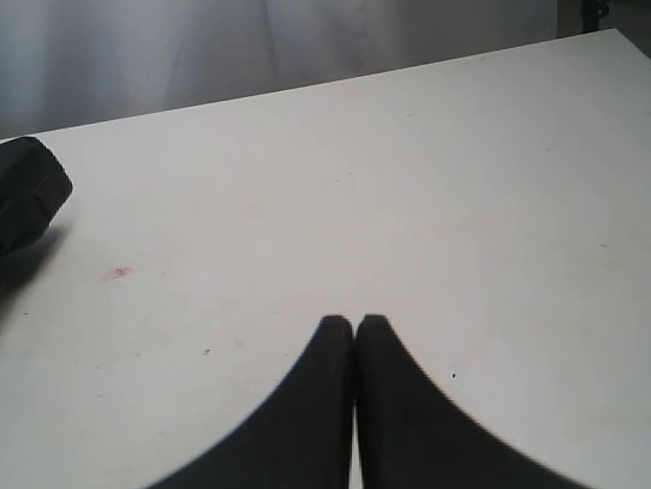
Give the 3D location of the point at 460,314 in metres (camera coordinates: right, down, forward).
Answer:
(0.082, 0.042, 0.357)

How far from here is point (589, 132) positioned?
0.481 metres

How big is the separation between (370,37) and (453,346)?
56.7 cm

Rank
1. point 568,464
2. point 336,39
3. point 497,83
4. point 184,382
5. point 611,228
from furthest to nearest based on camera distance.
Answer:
point 336,39 > point 497,83 > point 611,228 > point 184,382 > point 568,464

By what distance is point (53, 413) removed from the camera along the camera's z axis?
0.362 meters

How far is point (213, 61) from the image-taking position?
2.653 feet

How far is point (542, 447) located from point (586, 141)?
0.283 meters

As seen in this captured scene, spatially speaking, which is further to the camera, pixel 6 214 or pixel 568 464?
pixel 6 214

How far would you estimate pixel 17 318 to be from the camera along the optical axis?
43.9 centimetres

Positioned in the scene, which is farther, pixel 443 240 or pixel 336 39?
pixel 336 39

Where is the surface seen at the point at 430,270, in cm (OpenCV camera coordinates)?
(7.0, 1.8, 39.1)

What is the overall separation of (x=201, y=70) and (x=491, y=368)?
0.635 m

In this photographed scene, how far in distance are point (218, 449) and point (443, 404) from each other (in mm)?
31

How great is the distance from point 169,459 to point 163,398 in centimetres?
4.3

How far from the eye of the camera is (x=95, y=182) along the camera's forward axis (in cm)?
58.1

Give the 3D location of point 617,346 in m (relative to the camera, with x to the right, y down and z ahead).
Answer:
(0.157, 0.055, 0.316)

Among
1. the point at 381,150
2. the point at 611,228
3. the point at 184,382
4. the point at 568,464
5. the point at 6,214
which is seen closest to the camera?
the point at 568,464

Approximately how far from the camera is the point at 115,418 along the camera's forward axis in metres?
0.349

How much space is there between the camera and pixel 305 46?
797 millimetres

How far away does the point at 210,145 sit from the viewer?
23.44 inches

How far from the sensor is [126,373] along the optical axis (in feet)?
1.231

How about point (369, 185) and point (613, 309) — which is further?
point (369, 185)

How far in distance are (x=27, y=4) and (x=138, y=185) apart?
39.3 centimetres
